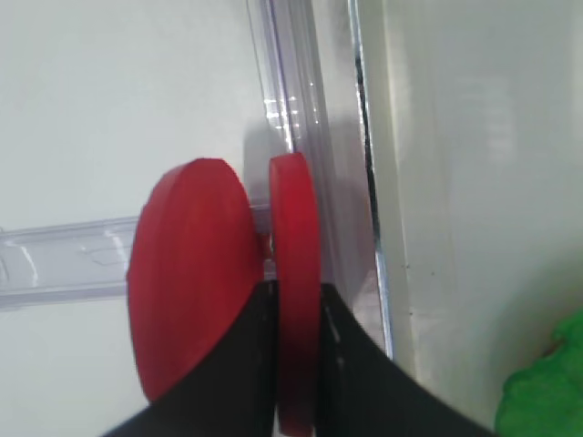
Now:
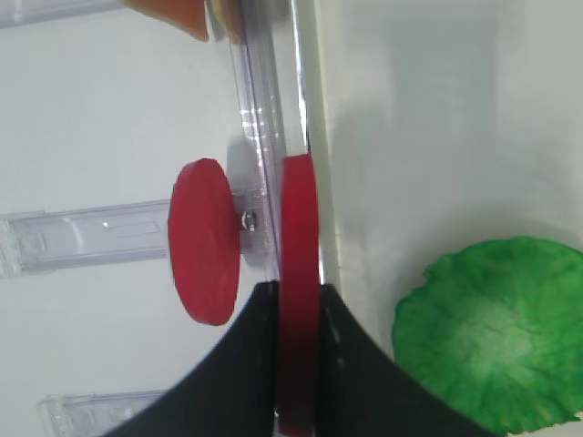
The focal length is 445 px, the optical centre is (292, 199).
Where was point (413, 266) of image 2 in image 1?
[526, 316]
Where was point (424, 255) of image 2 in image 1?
[545, 300]
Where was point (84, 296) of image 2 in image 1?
[60, 341]
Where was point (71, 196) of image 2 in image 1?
[35, 208]
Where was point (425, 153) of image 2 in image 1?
[557, 143]
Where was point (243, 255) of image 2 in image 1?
hidden
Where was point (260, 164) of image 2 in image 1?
hidden
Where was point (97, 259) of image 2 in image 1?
[74, 294]
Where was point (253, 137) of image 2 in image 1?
[282, 123]
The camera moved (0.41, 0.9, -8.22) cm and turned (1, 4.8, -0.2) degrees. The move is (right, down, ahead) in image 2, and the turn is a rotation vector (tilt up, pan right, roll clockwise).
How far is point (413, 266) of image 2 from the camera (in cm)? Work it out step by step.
In image 1: (526, 316)
Lens distortion: small
With the camera's turn undone = (526, 316) rotated by (-1, -4.8, 0.2) degrees = (481, 320)
Disparity in x = 481 - 413 = 68 px
Pixels from centre = 481 - 292 = 189 px
Depth = (focal length * move right - pixels from centre * move ahead) / disparity = (445 * 0.41 - 189 * (-8.22)) / 68 = (182.45 - (-1553.58)) / 68 = 1736.03 / 68 = 25.5 cm
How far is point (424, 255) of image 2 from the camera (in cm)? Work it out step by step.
In image 1: (545, 300)
Lens distortion: small
With the camera's turn undone = (545, 300) rotated by (-1, -4.8, 0.2) degrees = (498, 305)
Disparity in x = 498 - 424 = 74 px
Pixels from centre = 498 - 292 = 206 px
Depth = (focal length * move right - pixels from centre * move ahead) / disparity = (445 * 0.41 - 206 * (-8.22)) / 74 = (182.45 - (-1693.32)) / 74 = 1875.77 / 74 = 25.3 cm
